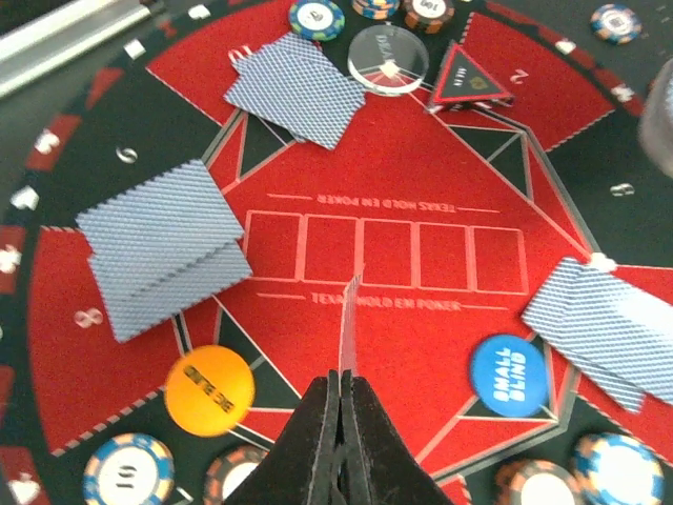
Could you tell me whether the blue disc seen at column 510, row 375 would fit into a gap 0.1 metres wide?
yes
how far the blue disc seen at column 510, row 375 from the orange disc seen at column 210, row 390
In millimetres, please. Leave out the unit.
176
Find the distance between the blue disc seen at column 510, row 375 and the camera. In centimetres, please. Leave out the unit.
24.7
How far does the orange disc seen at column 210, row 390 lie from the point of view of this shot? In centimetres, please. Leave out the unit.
23.2
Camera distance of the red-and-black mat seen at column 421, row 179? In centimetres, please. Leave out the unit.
28.8
